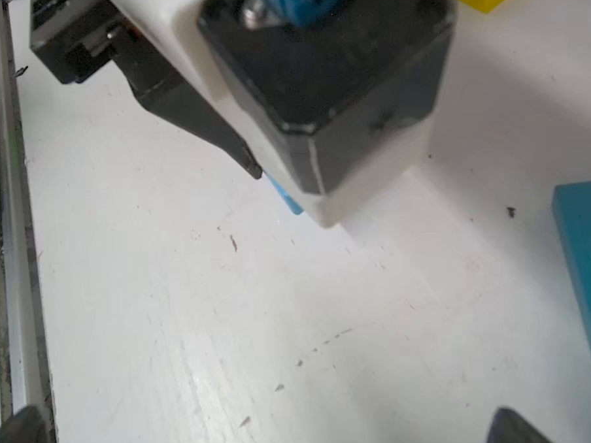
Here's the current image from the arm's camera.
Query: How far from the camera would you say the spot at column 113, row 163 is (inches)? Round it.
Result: about 11 in
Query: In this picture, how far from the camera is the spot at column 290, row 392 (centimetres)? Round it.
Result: about 18 cm
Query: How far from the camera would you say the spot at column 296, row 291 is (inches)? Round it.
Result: about 8 in
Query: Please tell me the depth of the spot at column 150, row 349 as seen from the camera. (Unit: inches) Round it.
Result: about 8 in
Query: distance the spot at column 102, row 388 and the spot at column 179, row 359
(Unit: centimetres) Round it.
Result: about 4 cm
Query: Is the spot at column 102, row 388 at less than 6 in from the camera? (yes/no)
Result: no
